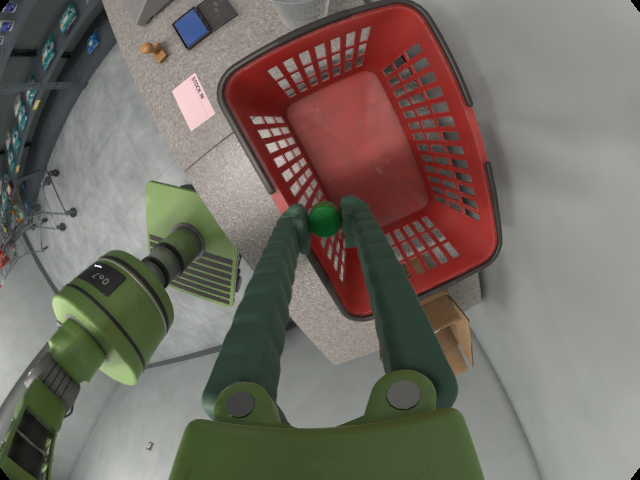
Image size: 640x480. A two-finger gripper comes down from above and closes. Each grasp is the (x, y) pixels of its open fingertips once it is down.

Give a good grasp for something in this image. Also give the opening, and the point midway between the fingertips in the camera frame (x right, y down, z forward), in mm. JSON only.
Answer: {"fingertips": [[143, 60], [160, 38]], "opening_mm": 68, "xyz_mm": [-398, -449, 325]}

